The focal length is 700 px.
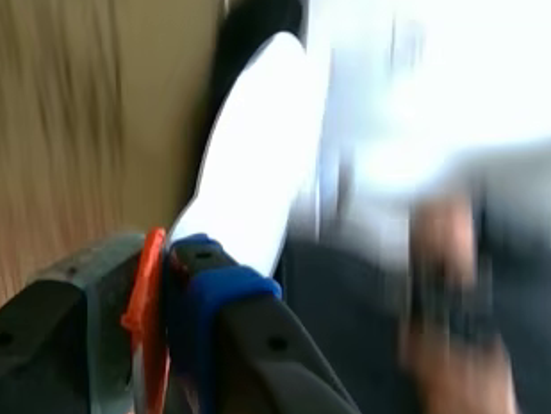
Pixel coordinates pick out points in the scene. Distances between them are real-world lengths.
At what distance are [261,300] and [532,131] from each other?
105.37 inches

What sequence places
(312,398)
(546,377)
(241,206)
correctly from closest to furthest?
(312,398), (241,206), (546,377)

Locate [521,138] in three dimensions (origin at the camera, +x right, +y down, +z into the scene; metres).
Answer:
(0.880, -0.244, 2.586)

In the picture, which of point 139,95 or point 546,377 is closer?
point 139,95

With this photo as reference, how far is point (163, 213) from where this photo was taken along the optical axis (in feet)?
0.48

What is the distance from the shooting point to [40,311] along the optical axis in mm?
85

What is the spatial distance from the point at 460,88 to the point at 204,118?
8.466 feet

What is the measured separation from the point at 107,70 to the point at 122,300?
0.05 metres

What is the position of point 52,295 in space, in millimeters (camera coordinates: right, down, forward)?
(-29, 12, 89)

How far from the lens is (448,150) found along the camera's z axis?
2.60 metres

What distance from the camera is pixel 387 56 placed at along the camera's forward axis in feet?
8.56

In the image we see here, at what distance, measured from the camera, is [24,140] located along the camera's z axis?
0.14 meters

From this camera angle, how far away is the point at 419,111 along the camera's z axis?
2604 millimetres

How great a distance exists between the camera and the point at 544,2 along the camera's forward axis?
242.3 centimetres

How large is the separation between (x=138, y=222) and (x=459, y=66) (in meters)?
2.59

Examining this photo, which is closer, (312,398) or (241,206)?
(312,398)

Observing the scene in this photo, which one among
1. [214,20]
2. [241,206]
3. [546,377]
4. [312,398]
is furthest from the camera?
[546,377]

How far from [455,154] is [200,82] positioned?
100.69 inches

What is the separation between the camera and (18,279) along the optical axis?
0.530 ft

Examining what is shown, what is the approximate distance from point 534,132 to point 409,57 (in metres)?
0.52

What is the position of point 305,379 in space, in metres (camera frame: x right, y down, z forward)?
(0.003, 0.019, 0.075)

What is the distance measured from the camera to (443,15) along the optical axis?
2.60m

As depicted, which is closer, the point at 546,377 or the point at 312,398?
the point at 312,398
